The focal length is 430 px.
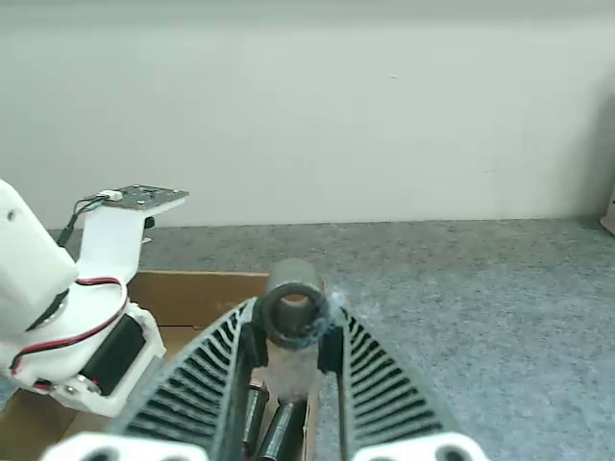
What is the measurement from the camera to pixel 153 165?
0.443m

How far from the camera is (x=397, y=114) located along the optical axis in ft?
1.369

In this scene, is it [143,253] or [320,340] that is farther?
[143,253]

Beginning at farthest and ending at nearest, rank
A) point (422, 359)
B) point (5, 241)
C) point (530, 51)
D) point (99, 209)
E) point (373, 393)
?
point (530, 51) → point (422, 359) → point (99, 209) → point (5, 241) → point (373, 393)

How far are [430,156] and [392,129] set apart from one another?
0.049 metres

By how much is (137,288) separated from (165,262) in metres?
0.106

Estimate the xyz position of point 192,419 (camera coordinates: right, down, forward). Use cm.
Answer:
(-2.4, 3.6, 8.3)

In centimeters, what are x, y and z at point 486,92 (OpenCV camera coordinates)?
(15.7, -12.9, 40.7)

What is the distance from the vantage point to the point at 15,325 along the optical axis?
0.166 m

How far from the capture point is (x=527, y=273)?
1.254ft

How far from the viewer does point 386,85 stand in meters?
0.404

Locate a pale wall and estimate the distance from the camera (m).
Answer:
[385, 116], 0.418 m

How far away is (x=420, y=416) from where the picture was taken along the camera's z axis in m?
0.083

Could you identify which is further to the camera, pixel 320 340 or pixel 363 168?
pixel 363 168

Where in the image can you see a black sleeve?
(291, 305)

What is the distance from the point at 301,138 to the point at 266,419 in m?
0.266

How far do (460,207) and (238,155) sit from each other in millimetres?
241

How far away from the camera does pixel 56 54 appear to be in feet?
1.284

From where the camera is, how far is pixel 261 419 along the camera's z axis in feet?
0.810
